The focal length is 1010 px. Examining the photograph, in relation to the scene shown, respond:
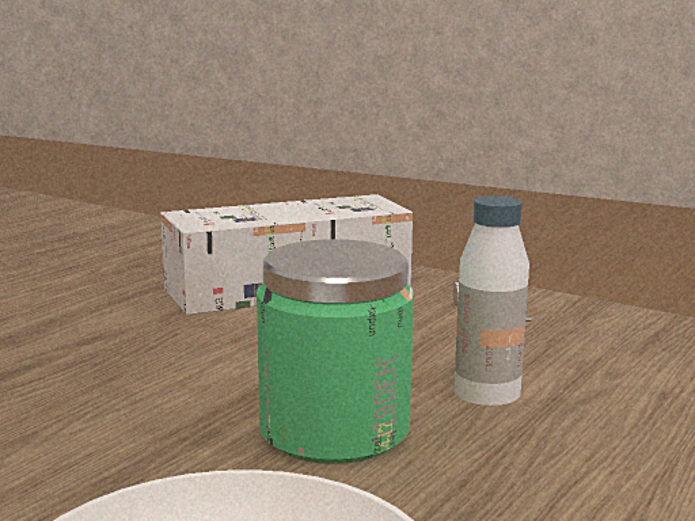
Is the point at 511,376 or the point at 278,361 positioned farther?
the point at 511,376

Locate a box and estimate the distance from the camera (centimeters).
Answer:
(240, 238), 80.0 centimeters

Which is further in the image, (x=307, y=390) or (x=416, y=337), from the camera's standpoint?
(x=416, y=337)

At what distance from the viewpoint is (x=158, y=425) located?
61.0cm

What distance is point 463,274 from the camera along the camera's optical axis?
0.63m

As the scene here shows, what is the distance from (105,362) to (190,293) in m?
0.11

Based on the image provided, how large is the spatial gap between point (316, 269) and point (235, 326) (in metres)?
0.24

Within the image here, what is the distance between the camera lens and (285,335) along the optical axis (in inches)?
21.40

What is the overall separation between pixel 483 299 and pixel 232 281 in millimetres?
257

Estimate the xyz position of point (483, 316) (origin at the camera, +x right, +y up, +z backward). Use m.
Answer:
(0.085, -0.035, -0.622)

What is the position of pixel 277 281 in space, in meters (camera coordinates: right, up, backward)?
(-0.037, -0.011, -0.544)

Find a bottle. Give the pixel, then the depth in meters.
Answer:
(492, 304), 0.619 meters

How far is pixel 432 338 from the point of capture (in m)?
0.75

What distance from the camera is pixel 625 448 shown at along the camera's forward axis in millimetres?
580

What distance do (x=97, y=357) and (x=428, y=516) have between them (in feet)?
1.00

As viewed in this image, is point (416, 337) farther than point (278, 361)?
Yes

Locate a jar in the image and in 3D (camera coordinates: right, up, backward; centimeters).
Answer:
(334, 349), at (-0.7, -4.7, -53.7)

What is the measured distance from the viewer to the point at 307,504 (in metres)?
0.45

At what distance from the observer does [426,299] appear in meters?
0.84

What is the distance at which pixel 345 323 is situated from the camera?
533mm
